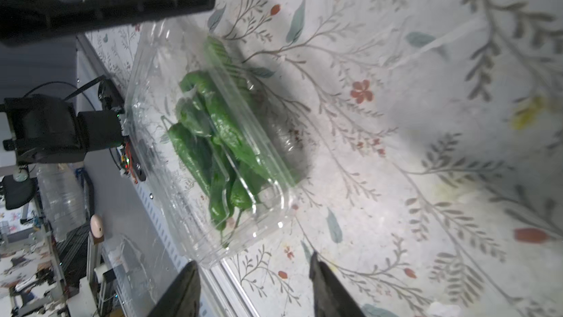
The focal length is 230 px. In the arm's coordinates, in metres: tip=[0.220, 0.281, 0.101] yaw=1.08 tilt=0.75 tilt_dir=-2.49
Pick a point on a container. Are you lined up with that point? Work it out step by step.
Container: at (217, 146)
Where the gripper would land if lowered straight down: (343, 201)
Offset right in the image ≈ -0.101 m
Offset up in the image ≈ 0.031 m
Image right, in the arm's axes = (cos(yaw), sin(yaw)) = (cos(1.08), sin(1.08)) = (0.471, 0.882)
Image up, in the arm's axes = (-sin(yaw), cos(yaw)) = (-0.882, 0.471)
Move = offset right × image right + offset up × image up = -0.101 × (0.471, 0.882) + 0.031 × (-0.882, 0.471) = (-0.075, -0.074) m
New position = tip + move = (0.220, 0.281) + (-0.075, -0.074) = (0.145, 0.207) m
Distance to move = √((-0.075)² + (-0.074)²) = 0.105 m
Lined up (within 0.02 m)? 0.105 ≥ 0.02, so no
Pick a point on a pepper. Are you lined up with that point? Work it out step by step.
Pepper: at (192, 149)
Where the gripper would land if lowered straight down: (343, 201)
Offset right in the image ≈ -0.130 m
Offset up in the image ≈ 0.026 m
Image right, in the arm's axes = (cos(yaw), sin(yaw)) = (cos(1.08), sin(1.08)) = (0.471, 0.882)
Image up, in the arm's axes = (-sin(yaw), cos(yaw)) = (-0.882, 0.471)
Move = offset right × image right + offset up × image up = -0.130 × (0.471, 0.882) + 0.026 × (-0.882, 0.471) = (-0.084, -0.102) m
New position = tip + move = (0.220, 0.281) + (-0.084, -0.102) = (0.136, 0.179) m
Distance to move = √((-0.084)² + (-0.102)²) = 0.132 m
Lined up (within 0.02 m)? 0.132 ≥ 0.02, so no
